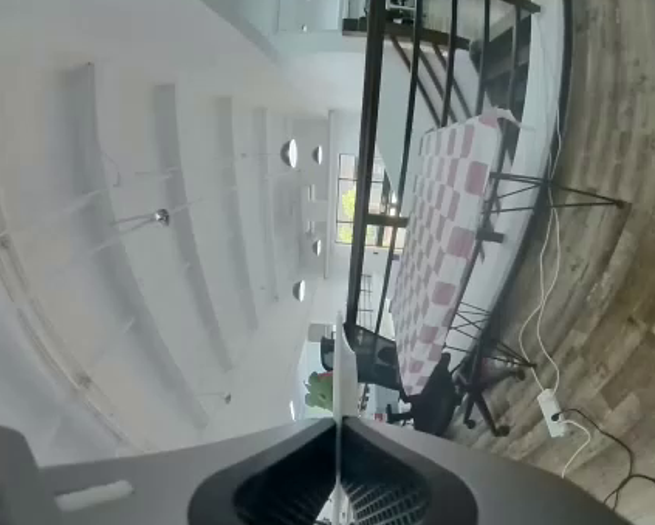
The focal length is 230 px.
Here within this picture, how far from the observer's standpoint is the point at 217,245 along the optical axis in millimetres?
4503

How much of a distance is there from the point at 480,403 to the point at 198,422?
15.564 ft

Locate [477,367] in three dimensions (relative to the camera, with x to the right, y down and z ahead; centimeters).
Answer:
(104.1, 69.4, 132.8)

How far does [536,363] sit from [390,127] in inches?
98.54

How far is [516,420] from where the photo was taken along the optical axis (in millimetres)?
945

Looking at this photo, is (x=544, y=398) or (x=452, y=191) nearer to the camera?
(x=452, y=191)

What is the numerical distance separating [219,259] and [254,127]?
298.1cm

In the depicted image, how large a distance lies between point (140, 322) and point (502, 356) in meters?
4.031

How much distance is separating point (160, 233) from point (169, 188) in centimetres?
74.0

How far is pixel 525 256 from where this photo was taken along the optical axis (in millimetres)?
1210

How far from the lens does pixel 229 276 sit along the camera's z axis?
495.5cm

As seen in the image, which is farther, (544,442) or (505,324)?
(505,324)

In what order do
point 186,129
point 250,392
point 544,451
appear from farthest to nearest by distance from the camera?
point 250,392 > point 186,129 > point 544,451

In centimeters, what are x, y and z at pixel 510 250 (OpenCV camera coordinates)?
(114.6, -12.3, 126.9)

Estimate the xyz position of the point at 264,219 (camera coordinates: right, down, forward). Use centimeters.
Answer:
(-157.2, -109.9, 589.3)

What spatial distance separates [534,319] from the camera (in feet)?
3.422

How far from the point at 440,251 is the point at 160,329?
3.859 metres

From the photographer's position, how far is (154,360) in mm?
2905

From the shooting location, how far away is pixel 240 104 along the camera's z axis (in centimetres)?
437.9

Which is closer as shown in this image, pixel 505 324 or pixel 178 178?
pixel 505 324

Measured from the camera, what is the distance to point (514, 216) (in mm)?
1234

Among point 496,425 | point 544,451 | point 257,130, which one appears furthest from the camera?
point 257,130

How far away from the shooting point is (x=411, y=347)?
940 mm
